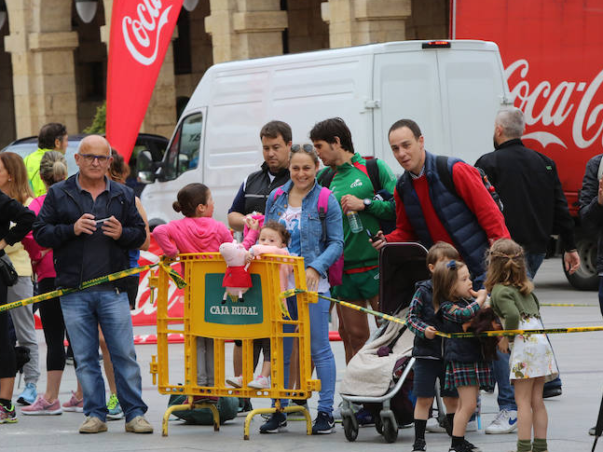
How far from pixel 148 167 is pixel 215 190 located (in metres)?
3.90

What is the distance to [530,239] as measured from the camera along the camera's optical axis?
19.7 m

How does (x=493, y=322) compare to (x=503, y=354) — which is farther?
(x=503, y=354)

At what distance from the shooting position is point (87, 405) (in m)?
17.9

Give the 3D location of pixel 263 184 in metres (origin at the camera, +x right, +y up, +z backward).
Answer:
(-0.25, 0.27, -18.88)

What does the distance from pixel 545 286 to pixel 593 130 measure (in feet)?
11.2

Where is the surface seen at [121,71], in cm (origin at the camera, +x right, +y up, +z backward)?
(-190, 163, -3085)

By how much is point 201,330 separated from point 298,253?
75 centimetres

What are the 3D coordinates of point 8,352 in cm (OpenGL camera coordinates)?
(-188, -82, -1880)

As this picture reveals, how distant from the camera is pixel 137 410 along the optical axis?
17.8 meters

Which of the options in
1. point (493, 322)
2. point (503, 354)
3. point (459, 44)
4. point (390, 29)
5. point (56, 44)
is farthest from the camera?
point (56, 44)

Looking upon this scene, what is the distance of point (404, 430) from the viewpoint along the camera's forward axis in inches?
687

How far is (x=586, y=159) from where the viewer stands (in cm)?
3390

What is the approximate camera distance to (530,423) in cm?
1479

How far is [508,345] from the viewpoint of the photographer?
49.5ft

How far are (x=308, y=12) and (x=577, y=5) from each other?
3228 centimetres

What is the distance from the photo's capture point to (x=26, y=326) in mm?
20396

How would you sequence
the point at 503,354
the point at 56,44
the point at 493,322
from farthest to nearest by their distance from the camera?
the point at 56,44, the point at 503,354, the point at 493,322

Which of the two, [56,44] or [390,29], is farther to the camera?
[56,44]

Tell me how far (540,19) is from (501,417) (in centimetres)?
1719

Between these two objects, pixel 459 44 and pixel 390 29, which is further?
pixel 390 29

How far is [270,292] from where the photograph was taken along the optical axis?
17.0 m

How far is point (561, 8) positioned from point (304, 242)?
16.9 metres
